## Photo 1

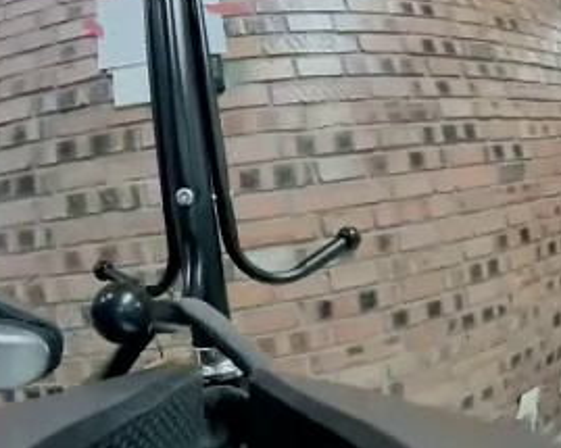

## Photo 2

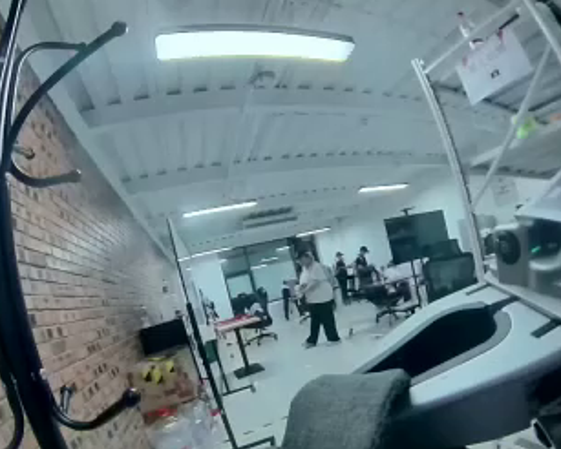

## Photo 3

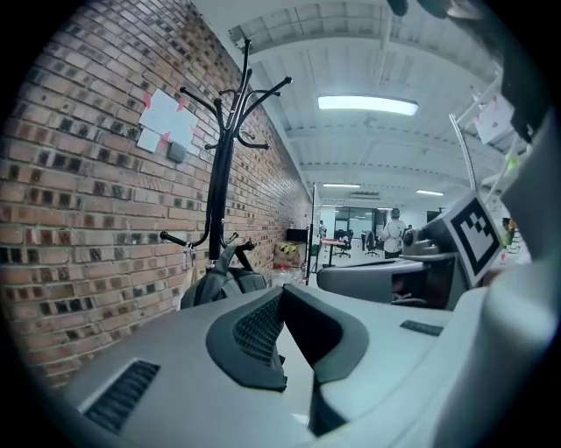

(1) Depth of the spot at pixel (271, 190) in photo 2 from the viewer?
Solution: 170.0 inches
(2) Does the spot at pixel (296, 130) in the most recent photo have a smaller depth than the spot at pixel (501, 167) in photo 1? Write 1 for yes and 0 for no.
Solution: 0
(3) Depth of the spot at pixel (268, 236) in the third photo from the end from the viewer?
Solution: 25.4 inches
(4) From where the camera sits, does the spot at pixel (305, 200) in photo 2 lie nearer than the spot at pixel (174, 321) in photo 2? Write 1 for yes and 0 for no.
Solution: 0
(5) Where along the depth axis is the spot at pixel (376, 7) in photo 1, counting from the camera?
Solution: 28.4 inches
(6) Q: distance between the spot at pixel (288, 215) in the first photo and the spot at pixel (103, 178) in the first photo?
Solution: 15.5 inches
